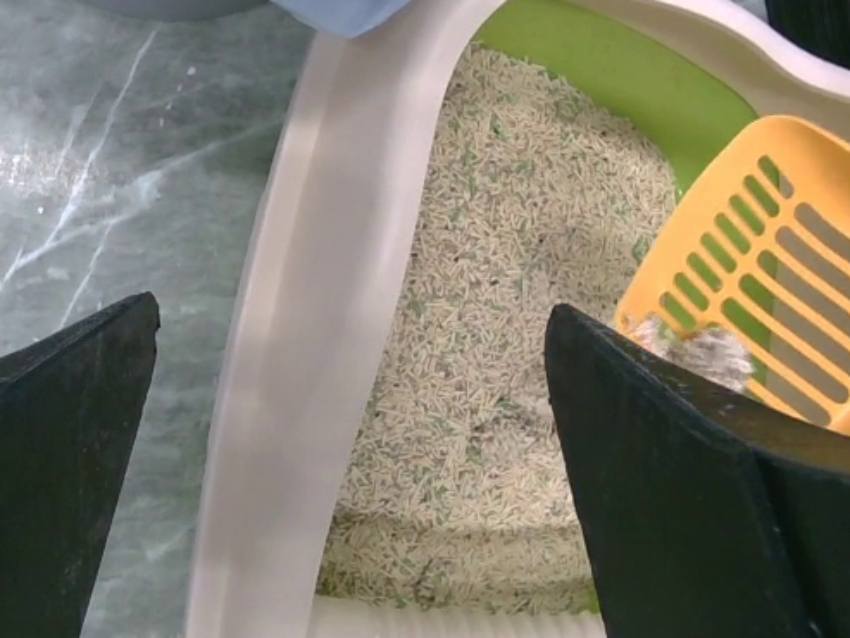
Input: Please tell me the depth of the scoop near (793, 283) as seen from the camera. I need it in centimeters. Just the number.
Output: 23.6
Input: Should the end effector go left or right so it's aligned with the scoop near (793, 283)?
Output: right
